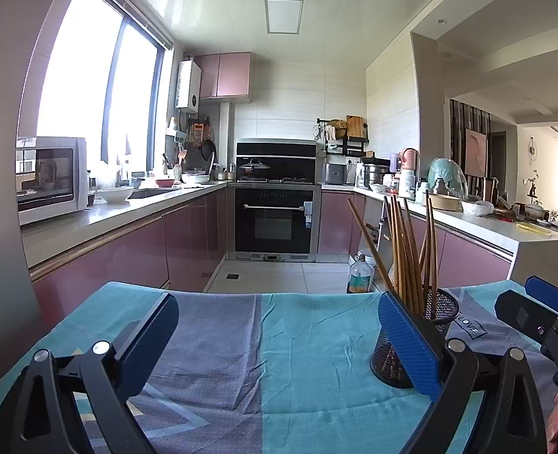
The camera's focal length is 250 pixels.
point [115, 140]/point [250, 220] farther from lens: Point [250, 220]
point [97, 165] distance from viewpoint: 1.1 meters
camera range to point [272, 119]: 2.7 meters
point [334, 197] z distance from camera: 2.3 meters
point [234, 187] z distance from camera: 2.3 meters
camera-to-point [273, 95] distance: 2.6 meters
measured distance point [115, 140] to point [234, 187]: 1.2 meters
